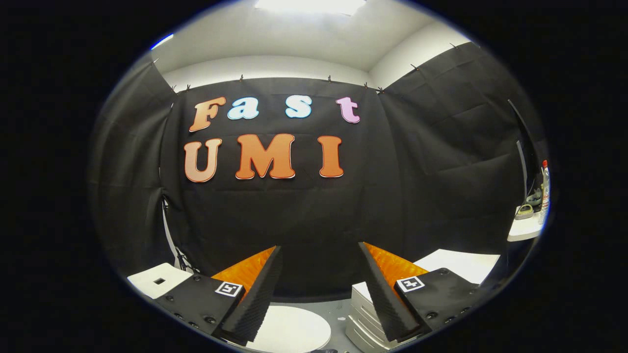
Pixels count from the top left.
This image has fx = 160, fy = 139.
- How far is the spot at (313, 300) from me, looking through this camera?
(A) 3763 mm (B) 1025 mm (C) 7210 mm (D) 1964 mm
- (B) 1025 mm
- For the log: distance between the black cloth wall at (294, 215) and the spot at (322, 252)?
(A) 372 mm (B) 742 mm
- (A) 372 mm
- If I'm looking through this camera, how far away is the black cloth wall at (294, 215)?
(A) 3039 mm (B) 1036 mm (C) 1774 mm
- (B) 1036 mm
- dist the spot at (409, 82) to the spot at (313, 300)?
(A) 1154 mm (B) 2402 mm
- (B) 2402 mm
